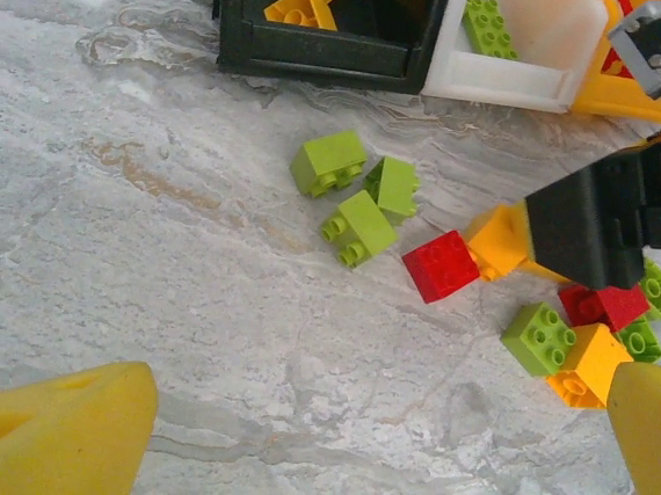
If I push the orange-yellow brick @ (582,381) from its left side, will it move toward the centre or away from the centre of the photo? away from the centre
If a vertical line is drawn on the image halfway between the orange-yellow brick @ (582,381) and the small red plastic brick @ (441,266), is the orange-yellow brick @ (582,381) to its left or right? right
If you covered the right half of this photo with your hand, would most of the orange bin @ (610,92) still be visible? no
